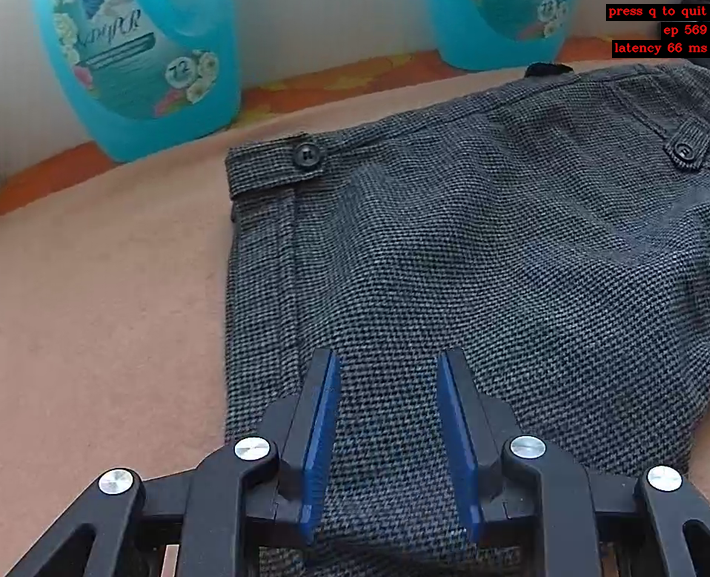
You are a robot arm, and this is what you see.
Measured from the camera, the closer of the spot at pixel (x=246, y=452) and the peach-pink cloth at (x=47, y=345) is the spot at pixel (x=246, y=452).
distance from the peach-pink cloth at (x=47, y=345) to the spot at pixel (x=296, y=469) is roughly 238 millimeters
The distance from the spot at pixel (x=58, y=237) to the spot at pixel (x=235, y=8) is 253 millimeters.
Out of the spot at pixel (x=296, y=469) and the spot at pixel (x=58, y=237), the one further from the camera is the spot at pixel (x=58, y=237).
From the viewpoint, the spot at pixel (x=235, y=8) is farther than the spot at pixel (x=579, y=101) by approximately 78 millimeters.
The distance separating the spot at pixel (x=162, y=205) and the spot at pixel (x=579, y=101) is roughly 306 millimeters.
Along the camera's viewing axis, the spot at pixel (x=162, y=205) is 302 millimeters out.
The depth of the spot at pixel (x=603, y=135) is 266 millimeters.
